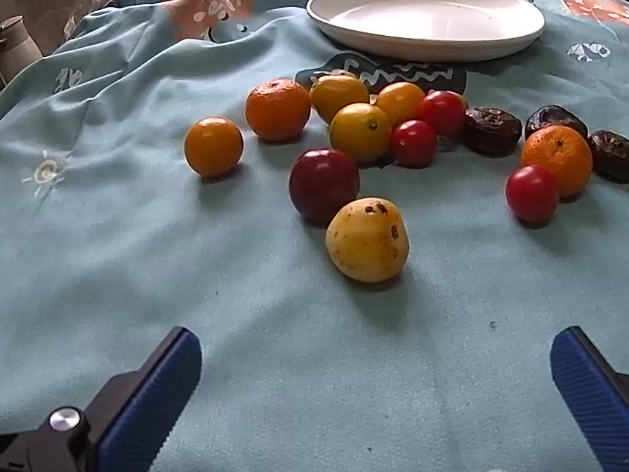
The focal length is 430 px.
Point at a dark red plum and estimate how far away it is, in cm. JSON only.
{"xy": [323, 185], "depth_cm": 22.0}
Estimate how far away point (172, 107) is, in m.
0.324
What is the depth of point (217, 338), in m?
0.176
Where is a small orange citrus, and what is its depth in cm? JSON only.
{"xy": [213, 146], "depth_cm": 25.1}
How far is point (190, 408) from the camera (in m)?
0.148
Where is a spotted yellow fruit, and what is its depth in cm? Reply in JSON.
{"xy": [368, 239], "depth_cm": 18.8}
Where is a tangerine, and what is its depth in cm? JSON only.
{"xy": [278, 109], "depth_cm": 27.5}
